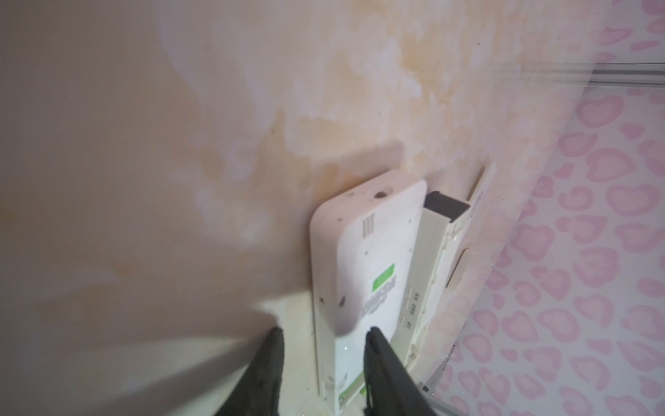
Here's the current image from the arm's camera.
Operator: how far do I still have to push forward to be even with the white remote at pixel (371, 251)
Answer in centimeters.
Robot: about 0.9 centimeters
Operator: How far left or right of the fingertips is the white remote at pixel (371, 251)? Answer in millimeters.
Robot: right: 18 millimeters
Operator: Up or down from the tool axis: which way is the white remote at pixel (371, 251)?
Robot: up
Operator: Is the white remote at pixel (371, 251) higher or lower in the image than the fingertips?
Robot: higher
